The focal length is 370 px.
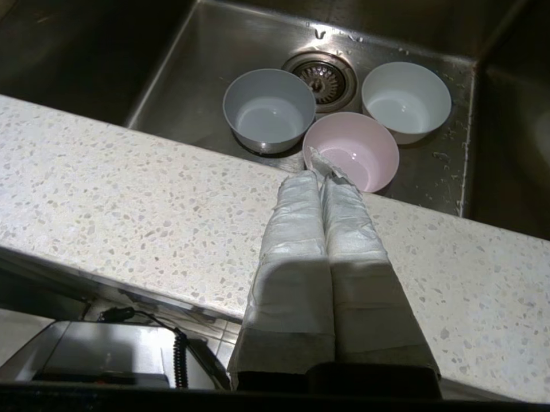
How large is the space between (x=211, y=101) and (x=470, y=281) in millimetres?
420

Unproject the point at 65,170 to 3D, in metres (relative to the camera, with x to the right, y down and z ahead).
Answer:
(-0.132, -0.022, 0.234)

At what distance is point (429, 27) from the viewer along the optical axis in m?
0.54

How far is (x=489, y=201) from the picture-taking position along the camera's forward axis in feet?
1.39

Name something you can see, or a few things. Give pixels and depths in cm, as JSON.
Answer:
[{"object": "speckled counter", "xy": [85, 189], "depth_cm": 22.9}, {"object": "drain strainer", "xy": [323, 80], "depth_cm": 54.6}]

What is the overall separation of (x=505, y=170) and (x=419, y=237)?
257 millimetres

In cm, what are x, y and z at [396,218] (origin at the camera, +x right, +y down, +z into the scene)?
(7.5, 0.8, 22.7)

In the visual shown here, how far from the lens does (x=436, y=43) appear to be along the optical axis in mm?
552

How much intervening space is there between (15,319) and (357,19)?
3.494 feet

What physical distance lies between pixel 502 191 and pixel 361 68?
27.5cm

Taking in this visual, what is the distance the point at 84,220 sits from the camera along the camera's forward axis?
0.22 metres

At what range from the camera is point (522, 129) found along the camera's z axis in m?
0.40

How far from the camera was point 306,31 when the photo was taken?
1.907 ft

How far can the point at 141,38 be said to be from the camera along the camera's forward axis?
493 mm

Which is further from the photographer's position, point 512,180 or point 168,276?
point 512,180

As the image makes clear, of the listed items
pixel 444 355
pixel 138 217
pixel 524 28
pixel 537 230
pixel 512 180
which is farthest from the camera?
pixel 524 28

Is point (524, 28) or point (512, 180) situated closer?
point (512, 180)

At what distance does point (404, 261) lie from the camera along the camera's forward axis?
0.22 meters
